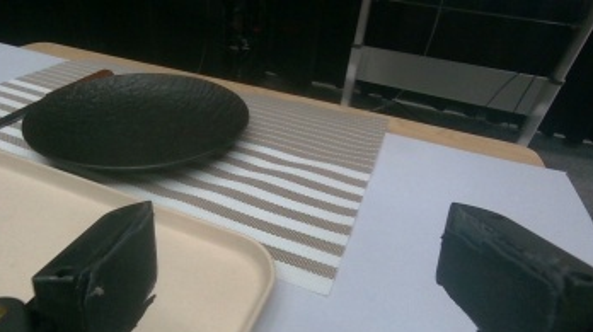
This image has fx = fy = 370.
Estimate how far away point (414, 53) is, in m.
1.72
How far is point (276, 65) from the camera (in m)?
1.96
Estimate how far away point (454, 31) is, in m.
1.62
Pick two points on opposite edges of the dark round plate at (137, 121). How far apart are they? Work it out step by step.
Physical size ≈ 20.3 cm
Opposite edges: (23, 121), (247, 121)
Apparent size = 247 − 23 = 224 px
